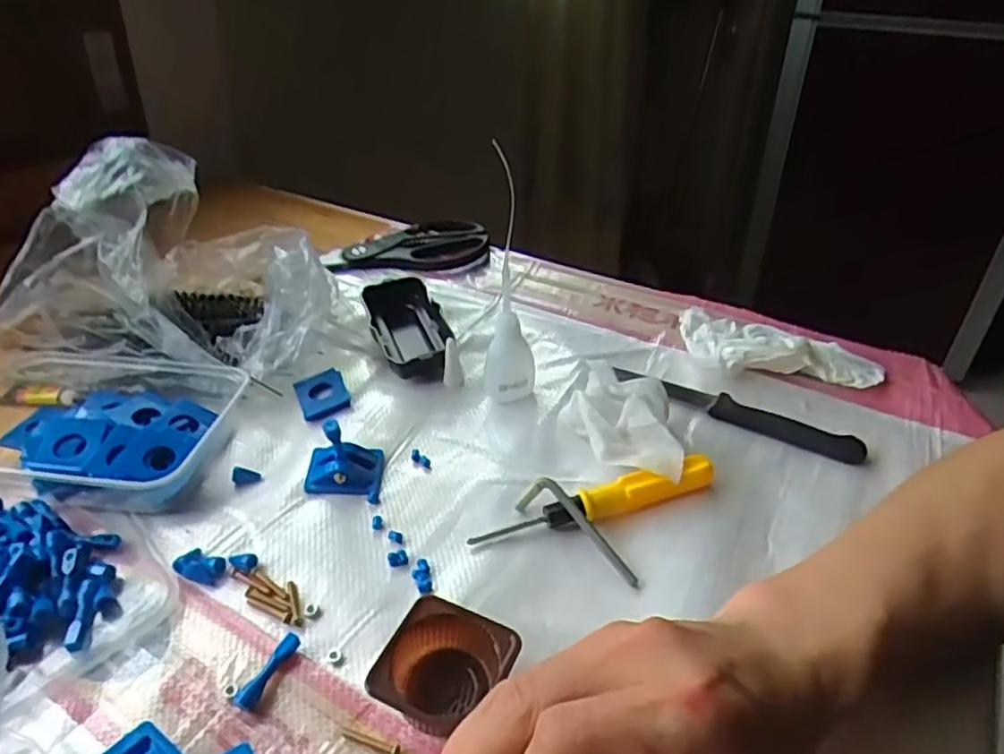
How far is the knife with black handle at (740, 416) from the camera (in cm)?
44.5
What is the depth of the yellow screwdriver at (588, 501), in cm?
38.3
